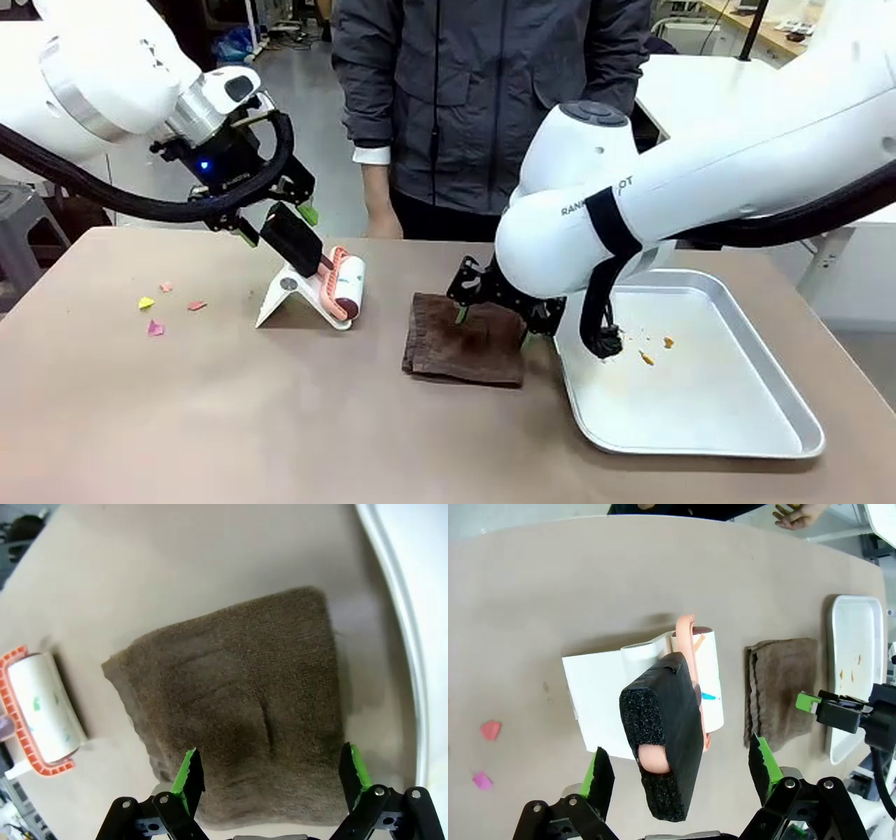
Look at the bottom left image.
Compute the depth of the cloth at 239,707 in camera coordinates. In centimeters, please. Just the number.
15.8
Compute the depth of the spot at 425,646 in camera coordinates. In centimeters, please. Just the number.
11.4
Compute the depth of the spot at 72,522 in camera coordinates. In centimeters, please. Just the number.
18.1
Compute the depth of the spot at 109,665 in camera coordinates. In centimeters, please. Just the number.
18.1
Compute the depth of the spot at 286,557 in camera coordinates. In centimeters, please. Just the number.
13.3
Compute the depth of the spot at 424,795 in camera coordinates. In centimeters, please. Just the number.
6.8
